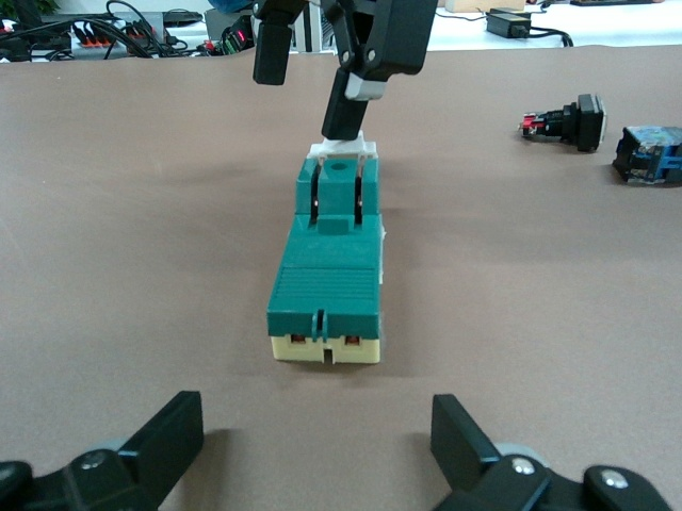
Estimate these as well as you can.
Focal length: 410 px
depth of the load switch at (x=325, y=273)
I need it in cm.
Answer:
It's roughly 17.1cm from the lens.
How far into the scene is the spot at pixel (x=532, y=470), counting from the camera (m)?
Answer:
It's about 0.104m away.
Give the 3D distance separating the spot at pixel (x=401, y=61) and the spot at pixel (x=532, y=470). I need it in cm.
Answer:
About 18.0cm, straight-line.
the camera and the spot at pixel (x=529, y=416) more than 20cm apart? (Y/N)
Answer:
N.
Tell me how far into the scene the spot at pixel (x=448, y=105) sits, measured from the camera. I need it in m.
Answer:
It's roughly 0.444m from the lens.
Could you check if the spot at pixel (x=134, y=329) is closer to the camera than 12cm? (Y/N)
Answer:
N.
